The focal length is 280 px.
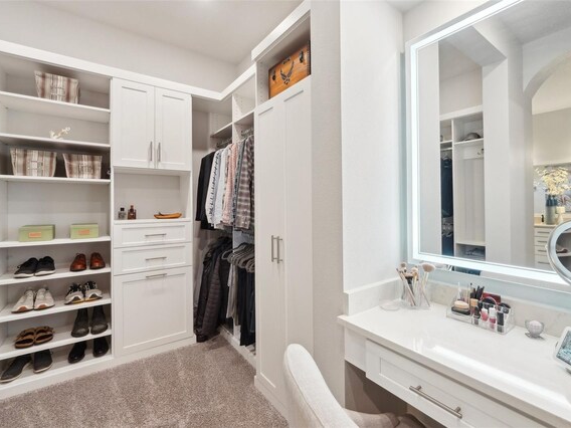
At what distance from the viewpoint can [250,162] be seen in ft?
6.72

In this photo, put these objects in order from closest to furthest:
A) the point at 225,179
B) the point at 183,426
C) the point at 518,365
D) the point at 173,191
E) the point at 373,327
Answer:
the point at 518,365 → the point at 373,327 → the point at 183,426 → the point at 225,179 → the point at 173,191

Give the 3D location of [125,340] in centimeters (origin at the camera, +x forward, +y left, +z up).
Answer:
(236, 131, -104)

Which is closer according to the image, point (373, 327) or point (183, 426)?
point (373, 327)

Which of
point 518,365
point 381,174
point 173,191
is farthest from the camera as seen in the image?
point 173,191

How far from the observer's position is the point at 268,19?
8.18ft

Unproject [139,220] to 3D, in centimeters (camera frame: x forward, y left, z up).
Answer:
(241, 122, -5)

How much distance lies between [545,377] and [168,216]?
8.77ft

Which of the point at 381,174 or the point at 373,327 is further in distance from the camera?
the point at 381,174

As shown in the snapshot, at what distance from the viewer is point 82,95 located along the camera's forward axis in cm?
255

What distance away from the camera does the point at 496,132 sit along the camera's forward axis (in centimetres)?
118

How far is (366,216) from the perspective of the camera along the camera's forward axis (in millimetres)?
1320

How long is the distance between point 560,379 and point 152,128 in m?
2.86

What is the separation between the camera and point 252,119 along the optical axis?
7.56 ft

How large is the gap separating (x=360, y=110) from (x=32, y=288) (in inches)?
110

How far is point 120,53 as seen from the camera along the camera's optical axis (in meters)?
2.65

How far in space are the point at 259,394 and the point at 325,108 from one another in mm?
1852

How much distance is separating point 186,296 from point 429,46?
2.64m

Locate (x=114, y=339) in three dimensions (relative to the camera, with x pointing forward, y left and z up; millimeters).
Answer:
(2316, 1373, -1008)

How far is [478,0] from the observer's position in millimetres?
1215

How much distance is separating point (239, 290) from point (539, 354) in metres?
1.80

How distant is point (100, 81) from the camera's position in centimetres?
238
